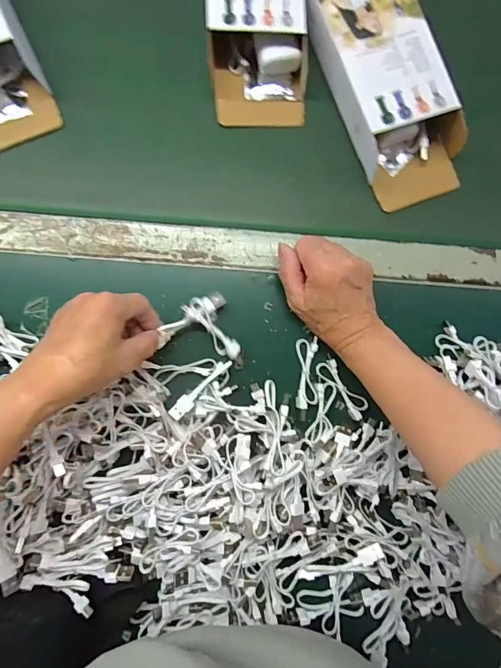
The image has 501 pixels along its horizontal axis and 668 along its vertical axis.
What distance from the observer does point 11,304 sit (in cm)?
37.8

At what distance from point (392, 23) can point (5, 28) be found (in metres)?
0.375

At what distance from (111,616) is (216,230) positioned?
1.205 ft

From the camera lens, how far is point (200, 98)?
19.02 inches

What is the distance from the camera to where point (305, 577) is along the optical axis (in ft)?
1.245

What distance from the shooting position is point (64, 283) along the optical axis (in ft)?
1.281

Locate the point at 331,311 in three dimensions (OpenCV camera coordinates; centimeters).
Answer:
(7.5, -2.2, 36.8)

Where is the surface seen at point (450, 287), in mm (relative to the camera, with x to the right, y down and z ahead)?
(213, -50, 425)

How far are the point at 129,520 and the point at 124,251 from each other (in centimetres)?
25.3

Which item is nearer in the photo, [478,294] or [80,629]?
[80,629]

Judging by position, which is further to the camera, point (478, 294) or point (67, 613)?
point (478, 294)

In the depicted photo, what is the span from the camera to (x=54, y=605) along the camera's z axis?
1.131 feet

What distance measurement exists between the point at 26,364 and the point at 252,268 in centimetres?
22.5

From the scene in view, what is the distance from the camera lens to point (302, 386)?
0.396 meters

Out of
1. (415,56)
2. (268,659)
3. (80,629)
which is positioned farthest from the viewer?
(415,56)

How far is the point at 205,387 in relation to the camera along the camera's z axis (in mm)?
376

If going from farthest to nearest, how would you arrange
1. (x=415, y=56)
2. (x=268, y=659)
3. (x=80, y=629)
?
(x=415, y=56)
(x=80, y=629)
(x=268, y=659)

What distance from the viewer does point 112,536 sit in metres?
0.351

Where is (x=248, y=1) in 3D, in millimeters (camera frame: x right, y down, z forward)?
(-2, -328, 380)

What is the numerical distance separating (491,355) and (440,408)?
0.454ft

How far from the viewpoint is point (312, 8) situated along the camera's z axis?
391mm

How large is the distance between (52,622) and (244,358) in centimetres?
27.9

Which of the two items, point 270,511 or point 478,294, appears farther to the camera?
point 478,294
